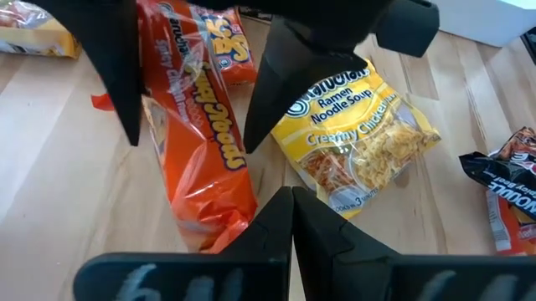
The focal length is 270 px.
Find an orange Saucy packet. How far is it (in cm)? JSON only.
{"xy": [194, 130], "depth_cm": 10.5}
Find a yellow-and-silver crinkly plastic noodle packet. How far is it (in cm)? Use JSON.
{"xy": [353, 132], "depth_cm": 21.6}
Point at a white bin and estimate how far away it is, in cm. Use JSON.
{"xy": [488, 21], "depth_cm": 34.9}
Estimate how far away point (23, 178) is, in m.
0.18
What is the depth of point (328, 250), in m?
0.06
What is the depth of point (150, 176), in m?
0.20
